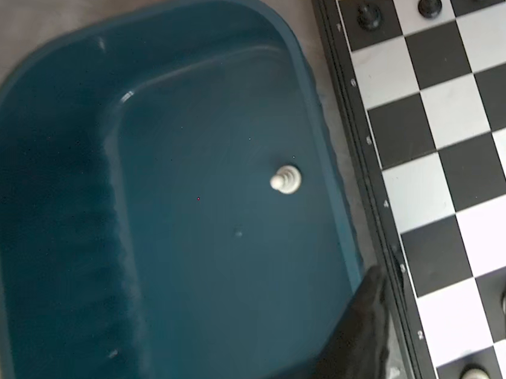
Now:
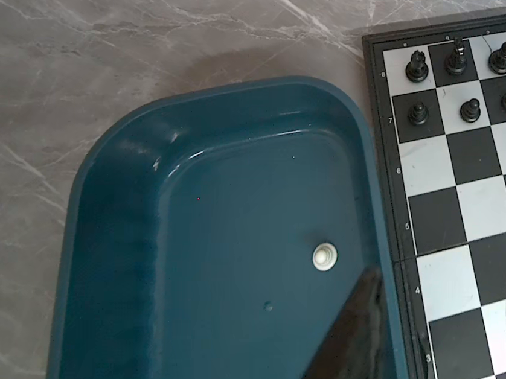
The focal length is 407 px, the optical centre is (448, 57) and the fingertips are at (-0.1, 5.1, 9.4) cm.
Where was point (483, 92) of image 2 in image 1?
out of view
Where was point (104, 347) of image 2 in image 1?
[65, 292]
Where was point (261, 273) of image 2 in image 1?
[224, 202]
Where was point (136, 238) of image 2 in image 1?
[82, 183]
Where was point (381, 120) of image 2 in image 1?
[329, 28]
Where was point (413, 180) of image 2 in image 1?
[370, 90]
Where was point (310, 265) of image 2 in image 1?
[272, 190]
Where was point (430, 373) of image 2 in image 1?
[406, 282]
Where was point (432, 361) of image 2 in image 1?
[406, 270]
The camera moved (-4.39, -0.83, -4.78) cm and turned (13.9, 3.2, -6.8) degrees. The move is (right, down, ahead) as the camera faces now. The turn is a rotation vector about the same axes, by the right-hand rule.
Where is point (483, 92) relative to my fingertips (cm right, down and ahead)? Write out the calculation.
In image 1: out of view, so can't triangulate
Estimated depth: about 32.3 cm
Right of the camera: about 2.8 cm
Down from the camera: about 2.6 cm
Offset = (right, down, depth) - fingertips = (2.8, 2.6, 32.3) - (-0.1, 5.1, 9.4) = (2.9, -2.5, 22.9) cm
Would the fingertips close on that exact spot? no
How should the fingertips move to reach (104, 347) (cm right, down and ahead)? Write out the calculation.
In image 1: (65, 292)
Lens distortion: small
With the camera's turn undone = (65, 292) rotated by (-13.9, -3.2, 6.8) degrees = (-101, 405)
Parallax in x = -101 - 104 = -205 px
Pixels from centre = -101 - 448 = -549 px
Depth = (focal length * move right - pixels from centre * move ahead) / parallax = (407 * (-4.39) - (-549) * (-4.78)) / (-205) = (-1786.73 - 2624.22) / (-205) = -4410.95 / (-205) = 21.5 cm
Right of the camera: about -18.2 cm
Down from the camera: about 14.4 cm
Offset = (right, down, depth) - fingertips = (-18.2, 14.4, 21.5) - (-0.1, 5.1, 9.4) = (-18.1, 9.3, 12.1) cm
Would the fingertips close on that exact spot? no
